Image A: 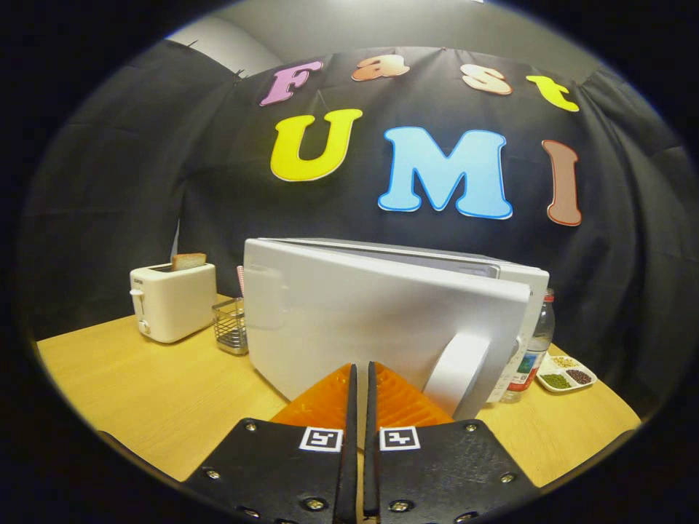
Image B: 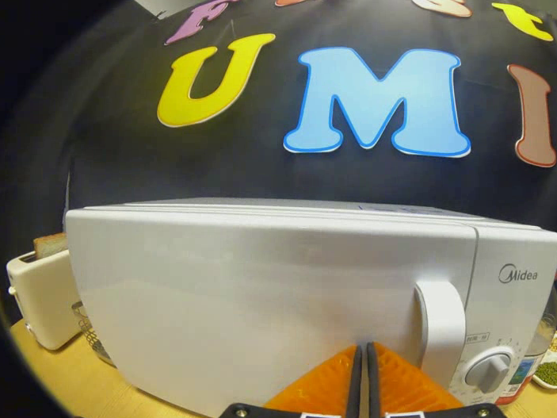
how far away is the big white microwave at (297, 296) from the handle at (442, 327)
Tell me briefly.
~7.2 cm
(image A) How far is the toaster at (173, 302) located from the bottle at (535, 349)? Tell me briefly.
About 62.0 cm.
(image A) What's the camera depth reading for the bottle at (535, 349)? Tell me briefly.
Around 22.6 cm.
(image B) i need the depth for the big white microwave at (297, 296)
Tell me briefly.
Estimated at 12.3 cm.
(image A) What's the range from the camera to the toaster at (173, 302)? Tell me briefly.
Looks like 37.5 cm.
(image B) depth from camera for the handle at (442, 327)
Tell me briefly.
Roughly 8.2 cm.
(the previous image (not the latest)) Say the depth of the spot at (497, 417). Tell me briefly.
21.7 cm from the camera.
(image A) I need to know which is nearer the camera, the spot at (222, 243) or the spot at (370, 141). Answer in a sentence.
The closer one is the spot at (370, 141).
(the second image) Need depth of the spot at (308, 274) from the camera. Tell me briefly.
Approximately 12.1 cm.
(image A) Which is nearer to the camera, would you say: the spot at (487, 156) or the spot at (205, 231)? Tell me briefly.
Should be the spot at (487, 156).
